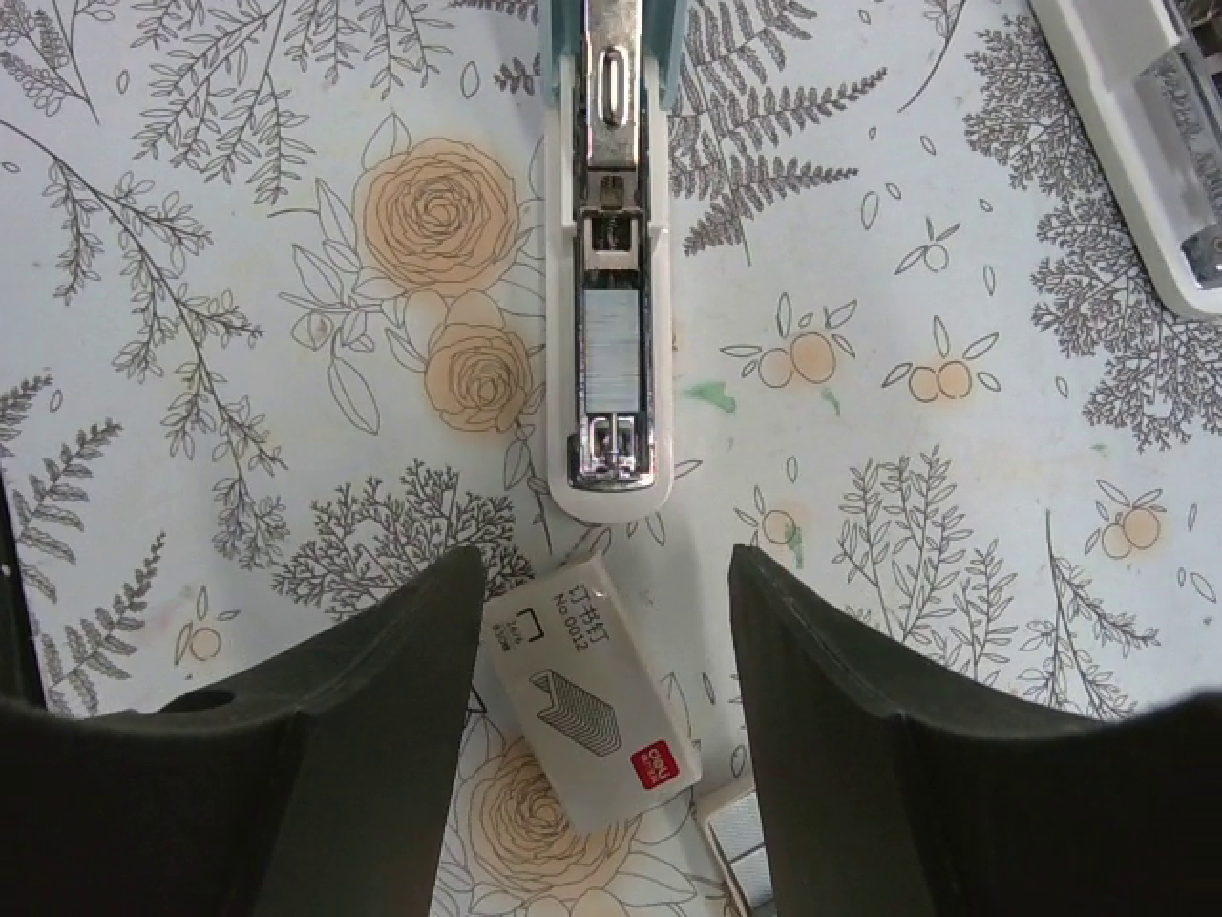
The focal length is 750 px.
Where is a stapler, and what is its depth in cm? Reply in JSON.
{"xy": [613, 52], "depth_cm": 14.7}
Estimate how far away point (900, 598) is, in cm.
18.4
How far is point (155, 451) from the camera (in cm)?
17.7
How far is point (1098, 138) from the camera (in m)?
0.19
